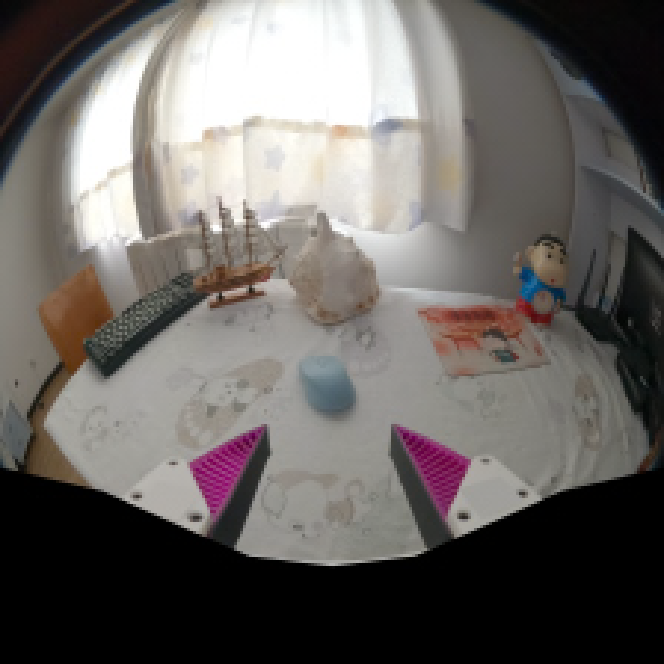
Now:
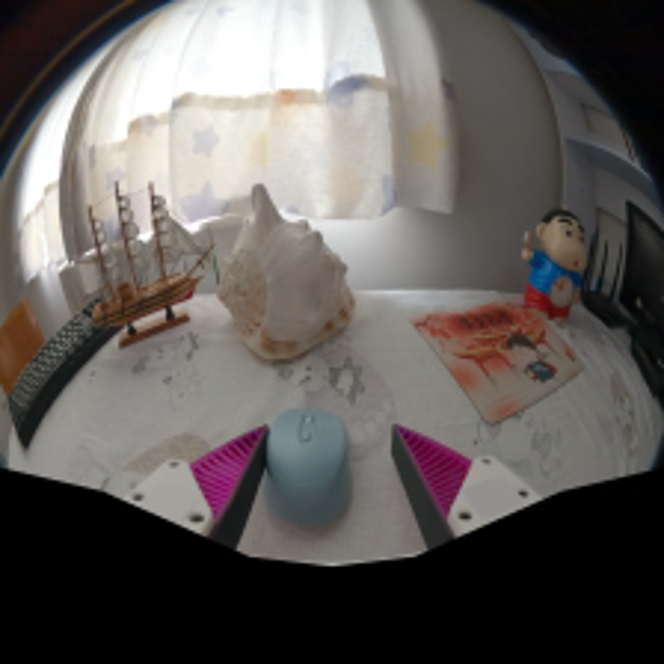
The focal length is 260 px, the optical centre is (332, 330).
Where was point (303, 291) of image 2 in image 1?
[346, 283]
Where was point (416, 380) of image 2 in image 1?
[408, 344]
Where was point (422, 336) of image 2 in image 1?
[420, 320]
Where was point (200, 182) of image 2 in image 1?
[270, 190]
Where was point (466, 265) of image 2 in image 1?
[480, 273]
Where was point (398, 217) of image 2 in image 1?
[425, 231]
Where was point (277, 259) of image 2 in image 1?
[331, 263]
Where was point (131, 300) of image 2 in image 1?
[225, 277]
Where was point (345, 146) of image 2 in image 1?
[383, 177]
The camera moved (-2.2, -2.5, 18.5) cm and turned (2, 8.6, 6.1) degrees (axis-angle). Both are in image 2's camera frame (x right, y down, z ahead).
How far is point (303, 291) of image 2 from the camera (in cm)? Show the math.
Match in image 1: (346, 283)
Lens distortion: small
With the camera's turn undone = (346, 283) rotated by (-2, -8.6, -6.1) degrees = (302, 293)
Disparity in y = 293 − 291 = 2 px, too small to triangulate
Depth by eye ≈ 27.0 cm
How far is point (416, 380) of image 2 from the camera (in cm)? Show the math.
Match in image 1: (408, 344)
Lens distortion: small
With the camera's turn undone = (408, 344) rotated by (-2, -8.6, -6.1) degrees = (369, 347)
Disparity in x = 369 − 416 = -47 px
Pixels from centre = 369 − 332 = 37 px
Depth = (focal length × move right − pixels from centre × move ahead) ÷ disparity = (260 × (-2.2) − 37 × 18.5) ÷ (-47) = (-572 − 684.5) ÷ (-47) = -1256.5 ÷ (-47) = 26.7 cm
